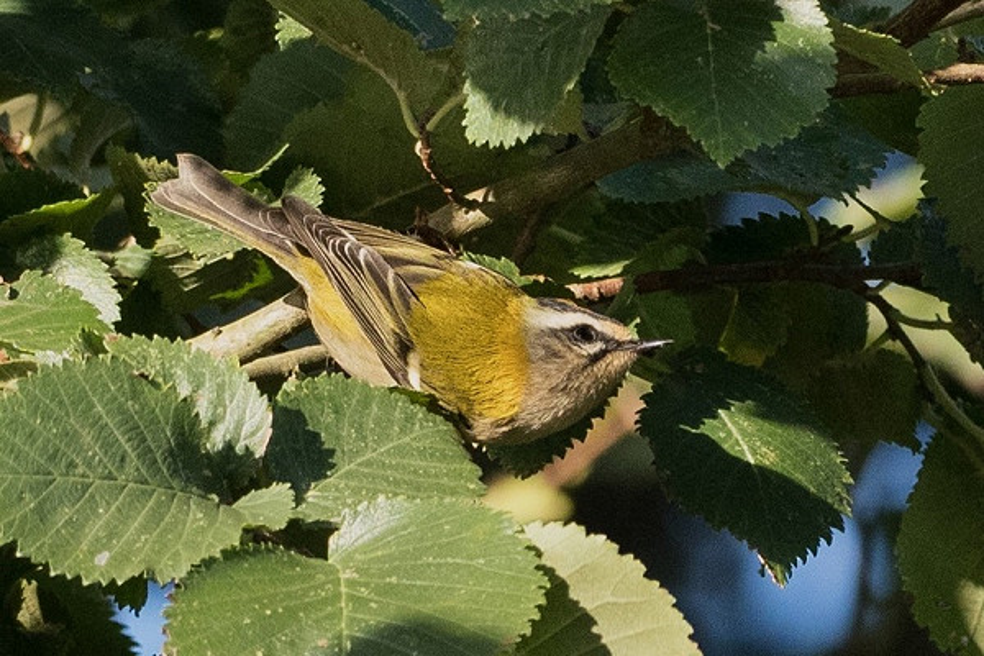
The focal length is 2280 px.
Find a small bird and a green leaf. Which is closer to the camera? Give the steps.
Small bird: at (422, 312), depth: about 43.9 cm
Green leaf: at (763, 169), depth: about 36.3 cm
Comparison: 36.3 < 43.9
Closer: green leaf
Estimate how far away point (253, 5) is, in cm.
44.3
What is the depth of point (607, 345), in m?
0.399
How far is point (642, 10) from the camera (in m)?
0.346
